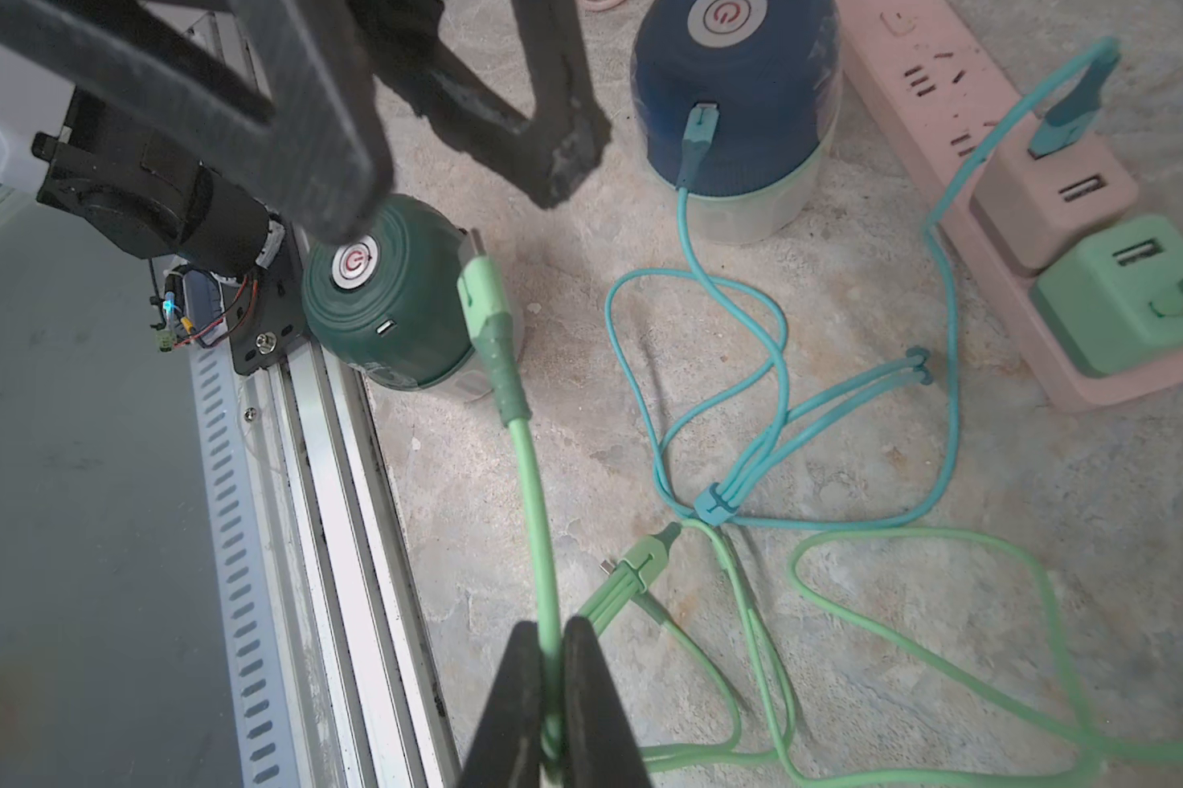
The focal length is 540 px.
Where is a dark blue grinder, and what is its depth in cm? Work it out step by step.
Pixel: (737, 75)
Edges: (632, 97), (840, 93)
Apparent size = sqrt((840 - 632)^2 + (97 - 93)^2) = 208 px
Real size ≈ 8.5 cm
Distance = focal length * real size / apparent size = 540 * 8.5 / 208 = 22.1 cm
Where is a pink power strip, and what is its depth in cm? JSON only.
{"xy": [968, 101], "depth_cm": 25.6}
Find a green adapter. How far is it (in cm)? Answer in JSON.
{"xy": [1127, 293], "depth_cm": 18.0}
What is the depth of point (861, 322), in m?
0.27
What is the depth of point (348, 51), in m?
0.07
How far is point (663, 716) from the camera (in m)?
0.26
